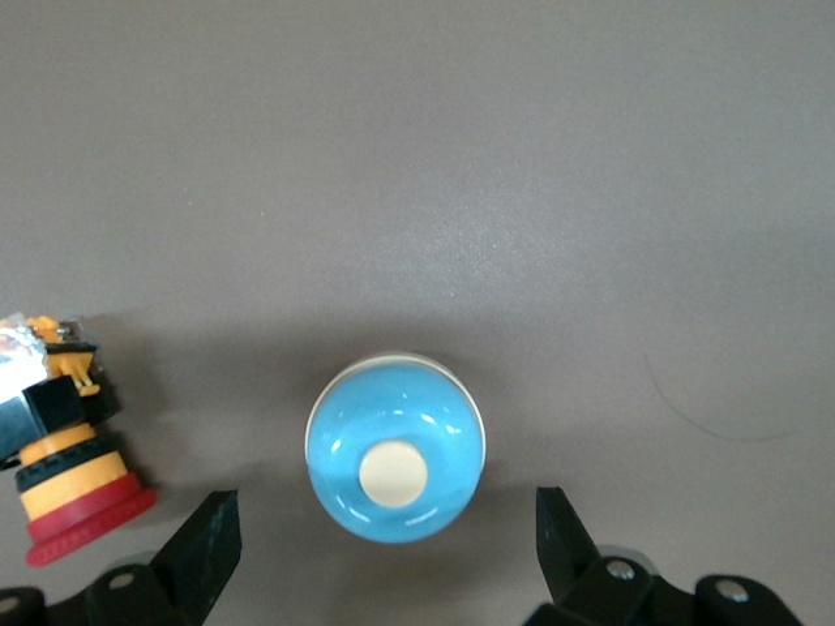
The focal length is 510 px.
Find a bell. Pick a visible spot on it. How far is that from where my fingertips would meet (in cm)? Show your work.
Where the fingertips would meet: at (387, 498), depth ≈ 16.4 cm
Bell: at (395, 458), depth ≈ 15.3 cm
Ahead = object depth − fingertip depth = 15.3 − 16.4 = -1.1 cm
Right of the fingertips ≈ 0.3 cm
Down from the fingertips ≈ -1.6 cm
Distance = √(ahead² + right² + down²) = √((-1.1)² + 0.3² + (-1.6)²) = 2.0 cm
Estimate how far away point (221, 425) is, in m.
0.186
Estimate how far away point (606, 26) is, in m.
0.187
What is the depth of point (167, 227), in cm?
18.4
